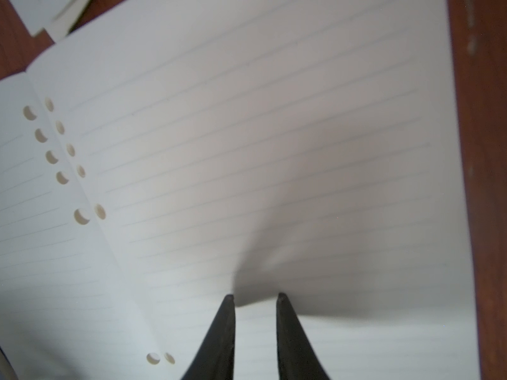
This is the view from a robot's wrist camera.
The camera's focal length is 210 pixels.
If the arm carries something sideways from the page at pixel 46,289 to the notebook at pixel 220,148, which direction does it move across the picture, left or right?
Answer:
right
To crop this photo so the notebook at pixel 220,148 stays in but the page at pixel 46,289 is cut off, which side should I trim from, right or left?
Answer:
left
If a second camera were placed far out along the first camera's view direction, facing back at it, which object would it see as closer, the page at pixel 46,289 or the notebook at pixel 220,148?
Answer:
the page
